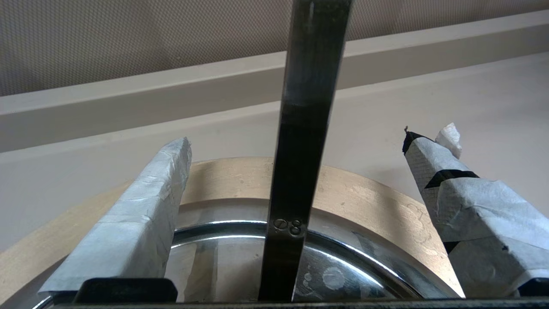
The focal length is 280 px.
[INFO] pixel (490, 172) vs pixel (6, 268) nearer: pixel (6, 268)
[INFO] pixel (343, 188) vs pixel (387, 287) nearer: pixel (387, 287)
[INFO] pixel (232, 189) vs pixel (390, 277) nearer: pixel (390, 277)
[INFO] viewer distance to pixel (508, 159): 16.7 cm
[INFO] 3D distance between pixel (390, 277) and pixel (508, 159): 11.3 cm
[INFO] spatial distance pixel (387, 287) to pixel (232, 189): 8.8 cm
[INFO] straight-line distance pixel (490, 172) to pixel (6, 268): 25.5 cm
